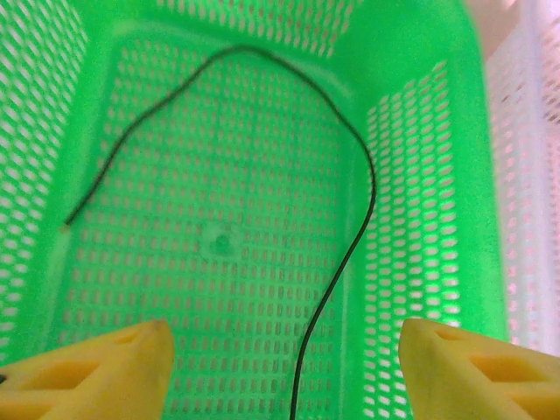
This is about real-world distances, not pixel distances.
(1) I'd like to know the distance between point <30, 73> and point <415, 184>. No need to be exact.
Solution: 0.22 metres.
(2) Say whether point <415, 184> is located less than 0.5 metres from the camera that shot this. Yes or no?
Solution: Yes.
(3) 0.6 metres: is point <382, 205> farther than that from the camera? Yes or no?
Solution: No.
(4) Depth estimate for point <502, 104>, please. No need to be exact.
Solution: 0.23 metres.
